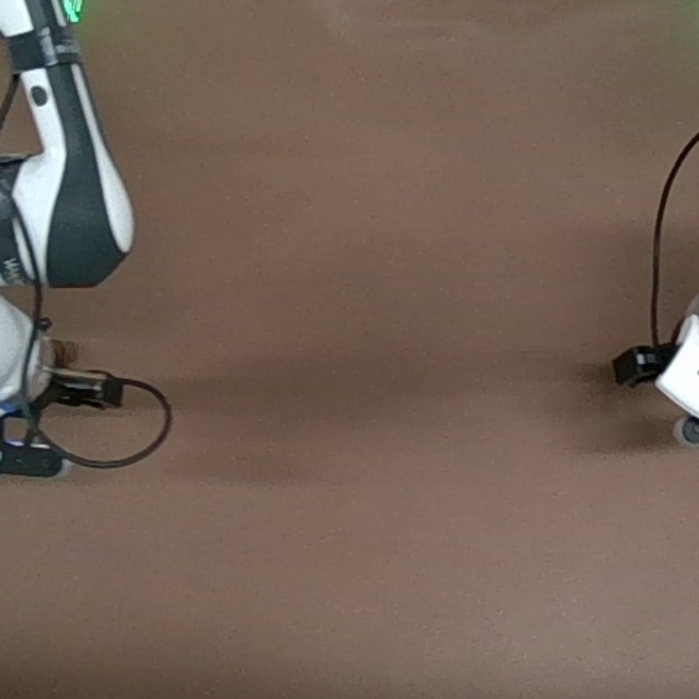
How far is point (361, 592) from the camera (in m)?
1.02
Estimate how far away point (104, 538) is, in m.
1.04
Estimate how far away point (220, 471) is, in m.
1.06
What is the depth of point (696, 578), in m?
1.02
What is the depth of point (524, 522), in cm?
104.6
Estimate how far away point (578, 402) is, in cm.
108.8
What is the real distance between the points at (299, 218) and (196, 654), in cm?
51.6
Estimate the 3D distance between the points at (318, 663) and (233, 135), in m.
0.64
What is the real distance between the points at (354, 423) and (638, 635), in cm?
38.1
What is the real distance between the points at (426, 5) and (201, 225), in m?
0.42
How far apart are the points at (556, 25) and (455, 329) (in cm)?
44.7
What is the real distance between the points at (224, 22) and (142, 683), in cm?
82.1
